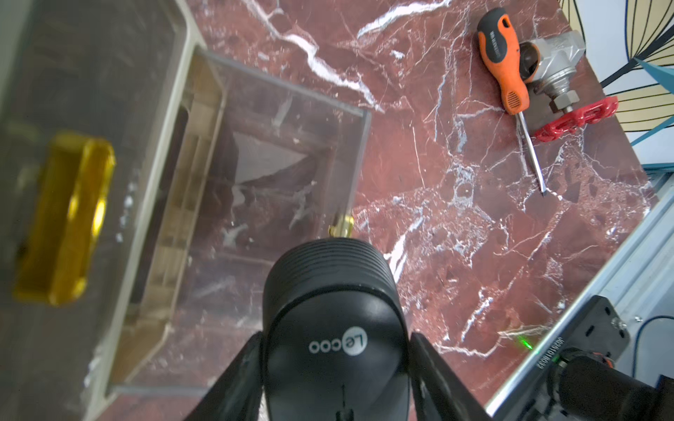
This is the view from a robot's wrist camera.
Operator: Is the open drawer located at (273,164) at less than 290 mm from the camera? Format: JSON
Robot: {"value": true}
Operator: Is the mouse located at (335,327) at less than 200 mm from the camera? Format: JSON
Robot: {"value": true}
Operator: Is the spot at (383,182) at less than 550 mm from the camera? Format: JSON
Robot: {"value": true}
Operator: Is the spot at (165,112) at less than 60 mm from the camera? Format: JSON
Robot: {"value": false}
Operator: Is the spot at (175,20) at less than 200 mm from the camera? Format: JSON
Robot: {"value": true}
